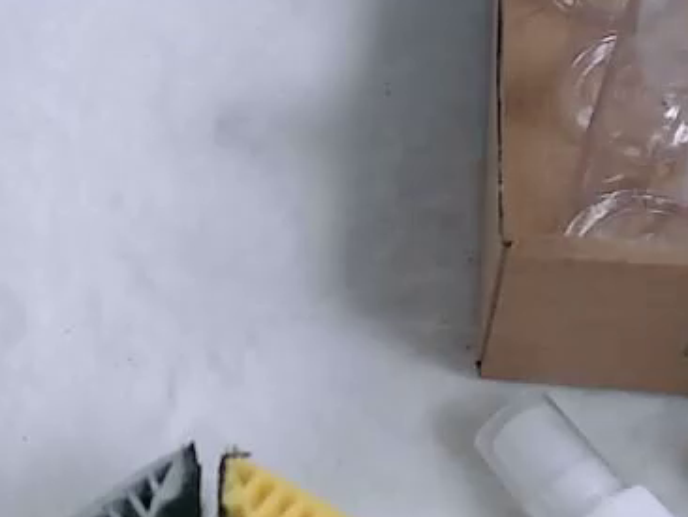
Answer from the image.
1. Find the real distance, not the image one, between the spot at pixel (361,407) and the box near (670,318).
Around 6.1cm
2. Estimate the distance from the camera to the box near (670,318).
Around 14.4cm
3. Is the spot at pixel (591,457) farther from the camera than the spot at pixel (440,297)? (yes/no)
No
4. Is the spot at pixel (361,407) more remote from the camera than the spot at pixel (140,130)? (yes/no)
No
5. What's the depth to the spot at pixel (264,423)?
Around 17.5cm
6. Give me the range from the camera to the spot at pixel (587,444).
Around 16.1cm
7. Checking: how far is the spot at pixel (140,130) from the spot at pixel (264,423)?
Around 8.5cm
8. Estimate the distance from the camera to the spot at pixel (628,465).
Around 16.7cm
